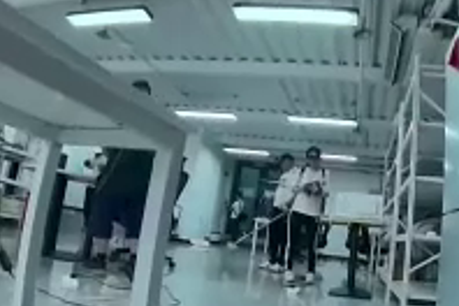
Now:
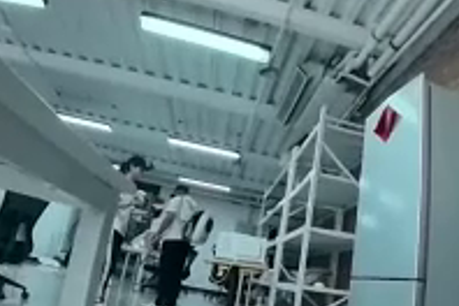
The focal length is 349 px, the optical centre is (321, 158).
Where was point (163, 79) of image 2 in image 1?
[272, 63]
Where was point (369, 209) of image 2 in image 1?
[451, 147]
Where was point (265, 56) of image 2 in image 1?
[355, 19]
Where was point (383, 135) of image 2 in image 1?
[457, 67]
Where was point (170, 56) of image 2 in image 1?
[272, 40]
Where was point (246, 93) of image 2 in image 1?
[351, 60]
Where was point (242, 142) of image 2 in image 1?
[359, 110]
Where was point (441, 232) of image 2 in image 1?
out of view
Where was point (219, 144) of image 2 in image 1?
[337, 116]
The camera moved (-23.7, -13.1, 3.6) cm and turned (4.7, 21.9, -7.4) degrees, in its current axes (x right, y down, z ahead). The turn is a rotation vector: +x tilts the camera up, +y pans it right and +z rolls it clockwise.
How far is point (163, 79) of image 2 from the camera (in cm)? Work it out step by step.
In image 1: (272, 63)
Lens distortion: too large to triangulate
Depth ≈ 414.6 cm
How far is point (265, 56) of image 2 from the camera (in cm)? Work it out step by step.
In image 1: (355, 19)
Lens distortion: too large to triangulate
Depth ≈ 295.3 cm
